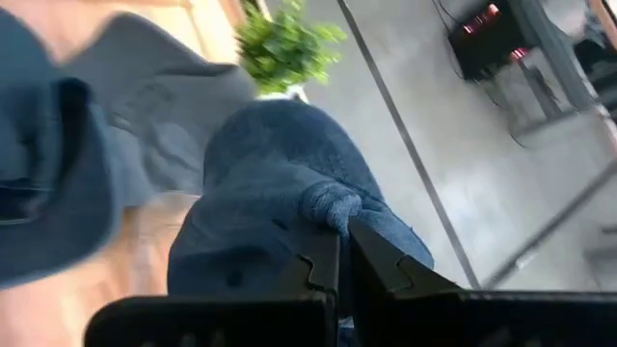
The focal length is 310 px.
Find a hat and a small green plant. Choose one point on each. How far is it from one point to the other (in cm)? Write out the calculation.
Hat: at (59, 206), depth: about 28.8 cm
Small green plant: at (287, 56), depth: about 34.8 cm
Gap across the image: about 26.4 cm
Depth gap = 34.8 - 28.8 = 6.0 cm
Total distance = sqrt(gap across the image^2 + depth gap^2) = sqrt(26.4^2 + 6.0^2) = 27.1 cm
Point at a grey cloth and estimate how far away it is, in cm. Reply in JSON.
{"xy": [170, 95], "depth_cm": 37.5}
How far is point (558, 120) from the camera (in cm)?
244.0
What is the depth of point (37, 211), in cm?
27.7
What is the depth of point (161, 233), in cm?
34.8
